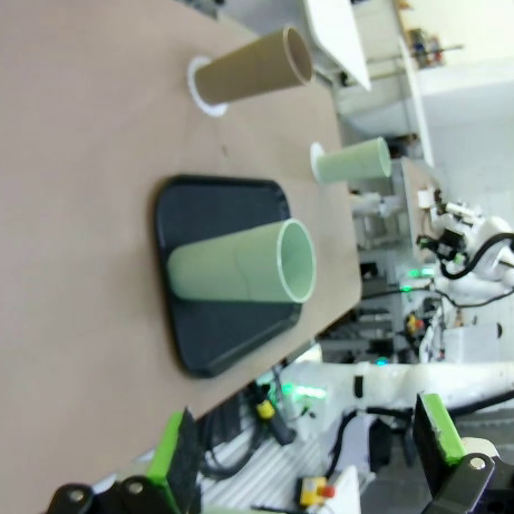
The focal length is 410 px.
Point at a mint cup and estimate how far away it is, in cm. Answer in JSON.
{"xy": [263, 263], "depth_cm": 39.1}
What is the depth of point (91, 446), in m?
0.35
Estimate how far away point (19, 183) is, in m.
0.31
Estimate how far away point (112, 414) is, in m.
0.38
